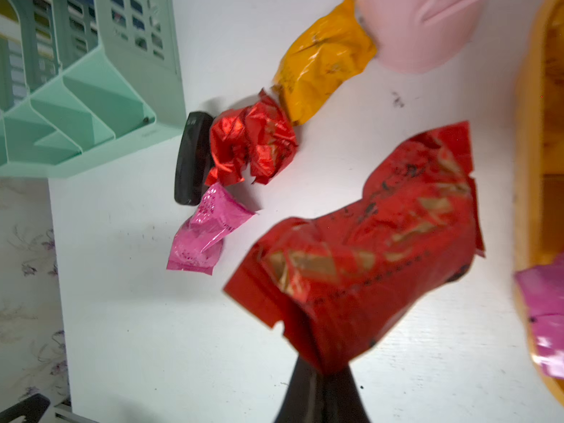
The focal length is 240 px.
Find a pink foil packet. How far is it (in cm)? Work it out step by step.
Position in the image: (221, 213)
Opposite edges: (182, 270), (233, 198)
Apparent size = √((233 - 182)² + (270 - 198)²) = 88 px
Physical size ≈ 10.0 cm
Distance = focal length · physical size / apparent size = 240 · 10.0 / 88 = 27.3 cm
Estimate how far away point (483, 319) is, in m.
0.20
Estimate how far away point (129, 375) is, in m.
0.37
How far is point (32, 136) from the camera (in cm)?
36.0
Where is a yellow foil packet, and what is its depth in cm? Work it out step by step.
Position in the image: (332, 51)
Opposite edges: (280, 99), (360, 27)
Apparent size = √((360 - 280)² + (99 - 27)²) = 108 px
Physical size ≈ 8.8 cm
Distance = focal length · physical size / apparent size = 240 · 8.8 / 108 = 19.6 cm
